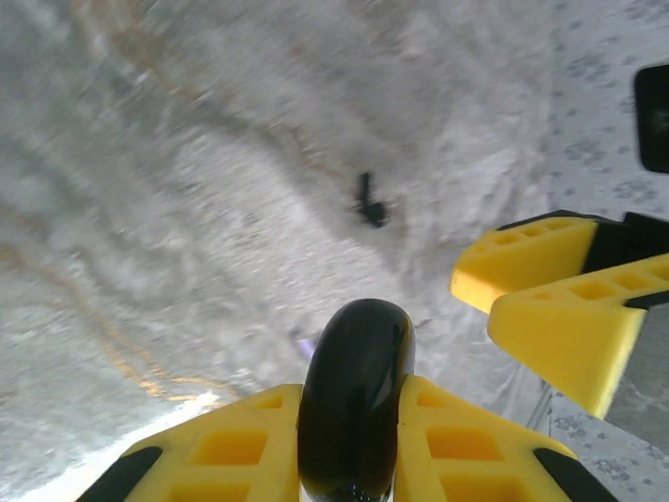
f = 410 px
more distant of pixel (98, 286) / pixel (324, 151): pixel (324, 151)
pixel (225, 207) depth from viewpoint: 164 millimeters
deeper of pixel (379, 124) and pixel (213, 44): pixel (379, 124)
Euclidean distance pixel (324, 151) to pixel (213, 44): 72 millimeters
pixel (651, 221) depth value: 164 millimeters
pixel (279, 224) depth from viewpoint: 187 millimeters
